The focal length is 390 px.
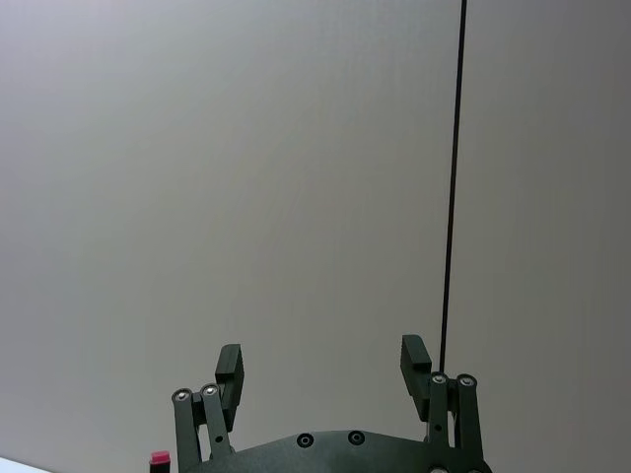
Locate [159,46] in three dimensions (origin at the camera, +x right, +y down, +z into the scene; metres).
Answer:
(-0.174, -0.214, 0.433)

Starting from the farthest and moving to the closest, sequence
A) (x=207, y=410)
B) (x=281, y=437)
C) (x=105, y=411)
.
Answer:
(x=105, y=411) → (x=281, y=437) → (x=207, y=410)

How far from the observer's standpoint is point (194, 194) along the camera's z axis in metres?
0.418

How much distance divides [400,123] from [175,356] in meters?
0.340

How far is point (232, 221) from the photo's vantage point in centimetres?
40.4

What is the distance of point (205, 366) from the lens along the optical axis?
0.417 m

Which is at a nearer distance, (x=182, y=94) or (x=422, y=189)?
(x=422, y=189)

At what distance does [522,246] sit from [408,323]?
0.379 feet

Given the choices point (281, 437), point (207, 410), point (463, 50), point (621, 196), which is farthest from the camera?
point (281, 437)

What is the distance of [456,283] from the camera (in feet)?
1.101

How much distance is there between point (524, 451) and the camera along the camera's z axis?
321 millimetres

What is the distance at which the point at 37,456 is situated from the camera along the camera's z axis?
0.491 meters

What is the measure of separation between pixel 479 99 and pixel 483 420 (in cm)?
27.5

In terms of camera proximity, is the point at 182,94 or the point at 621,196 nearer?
the point at 621,196

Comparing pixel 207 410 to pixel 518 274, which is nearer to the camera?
pixel 207 410

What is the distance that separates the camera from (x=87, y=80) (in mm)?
467

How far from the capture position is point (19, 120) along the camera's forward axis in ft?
1.650

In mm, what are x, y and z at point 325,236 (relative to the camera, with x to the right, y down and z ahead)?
(11, -1, 372)

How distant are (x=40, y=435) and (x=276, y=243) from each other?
0.407m

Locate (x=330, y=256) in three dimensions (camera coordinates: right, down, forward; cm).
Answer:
(1.6, 1.9, 37.1)

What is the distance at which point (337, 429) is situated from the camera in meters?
0.371

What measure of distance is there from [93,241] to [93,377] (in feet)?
0.539

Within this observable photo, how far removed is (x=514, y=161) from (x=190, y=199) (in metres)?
0.316
